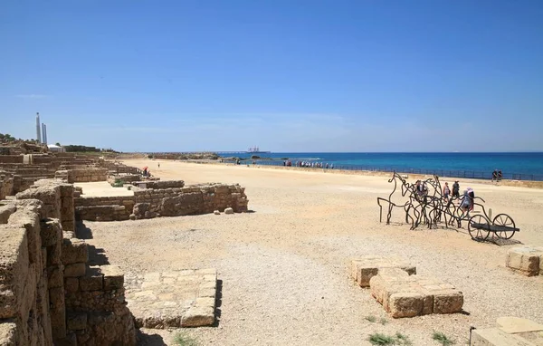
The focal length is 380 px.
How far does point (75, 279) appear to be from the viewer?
5473 millimetres

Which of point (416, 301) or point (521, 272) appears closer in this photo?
point (416, 301)

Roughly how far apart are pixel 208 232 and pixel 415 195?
317 inches

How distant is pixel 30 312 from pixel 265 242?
8.99m

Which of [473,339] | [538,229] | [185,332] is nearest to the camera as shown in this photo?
[473,339]

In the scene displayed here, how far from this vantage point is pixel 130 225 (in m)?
14.6

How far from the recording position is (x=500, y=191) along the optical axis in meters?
27.6

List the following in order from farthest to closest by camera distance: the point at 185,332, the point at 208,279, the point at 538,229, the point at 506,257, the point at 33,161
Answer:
the point at 33,161, the point at 538,229, the point at 506,257, the point at 208,279, the point at 185,332

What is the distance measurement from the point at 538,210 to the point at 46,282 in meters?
21.7

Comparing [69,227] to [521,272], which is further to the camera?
[69,227]

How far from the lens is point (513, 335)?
502cm

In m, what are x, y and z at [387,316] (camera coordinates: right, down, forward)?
(2.13, 2.63, 6.92)

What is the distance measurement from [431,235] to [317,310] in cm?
772

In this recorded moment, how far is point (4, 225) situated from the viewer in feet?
12.8

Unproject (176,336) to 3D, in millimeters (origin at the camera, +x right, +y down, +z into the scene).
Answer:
(-1518, 2622, 6062)

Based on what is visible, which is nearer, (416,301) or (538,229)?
(416,301)

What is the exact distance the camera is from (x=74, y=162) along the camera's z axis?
109 ft

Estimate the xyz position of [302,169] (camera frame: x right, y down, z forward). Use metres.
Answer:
(4.61, -0.47, 55.81)

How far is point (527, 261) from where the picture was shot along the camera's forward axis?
9.20 metres

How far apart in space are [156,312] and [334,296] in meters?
3.52

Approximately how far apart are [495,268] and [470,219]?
11.0 ft

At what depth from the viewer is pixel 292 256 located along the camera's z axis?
1052 cm

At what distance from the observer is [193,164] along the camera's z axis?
241 ft
